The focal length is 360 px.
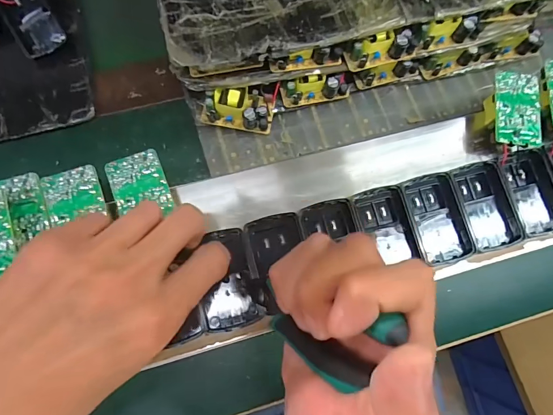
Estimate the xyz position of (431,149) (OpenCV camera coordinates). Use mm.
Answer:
(132, -49, 301)

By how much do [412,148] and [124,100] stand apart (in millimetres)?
272

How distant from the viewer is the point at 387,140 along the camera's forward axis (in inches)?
12.56

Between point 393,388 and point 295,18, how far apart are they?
0.28 meters

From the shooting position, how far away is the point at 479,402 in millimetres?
944

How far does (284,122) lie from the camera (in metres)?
0.34

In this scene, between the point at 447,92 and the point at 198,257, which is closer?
the point at 198,257

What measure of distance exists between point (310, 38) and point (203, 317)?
233 millimetres

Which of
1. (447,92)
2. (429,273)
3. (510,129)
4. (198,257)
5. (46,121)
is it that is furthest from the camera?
(447,92)

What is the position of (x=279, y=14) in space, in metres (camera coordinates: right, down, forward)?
(0.002, -0.158, 0.292)

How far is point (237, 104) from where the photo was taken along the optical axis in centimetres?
31.3

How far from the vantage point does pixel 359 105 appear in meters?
0.35

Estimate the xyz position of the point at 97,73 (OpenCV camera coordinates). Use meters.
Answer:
(-0.173, -0.129, 0.345)

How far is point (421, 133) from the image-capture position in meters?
0.31

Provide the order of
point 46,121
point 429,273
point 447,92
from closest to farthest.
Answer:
point 429,273 < point 46,121 < point 447,92

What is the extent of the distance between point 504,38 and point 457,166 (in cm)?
15.3

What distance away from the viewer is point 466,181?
0.976ft

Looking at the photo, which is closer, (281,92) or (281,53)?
(281,53)

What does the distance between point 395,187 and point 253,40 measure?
0.535 feet

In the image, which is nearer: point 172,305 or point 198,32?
point 172,305

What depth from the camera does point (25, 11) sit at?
0.33 meters

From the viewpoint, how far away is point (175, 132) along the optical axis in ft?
1.14

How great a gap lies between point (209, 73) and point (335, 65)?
0.11m
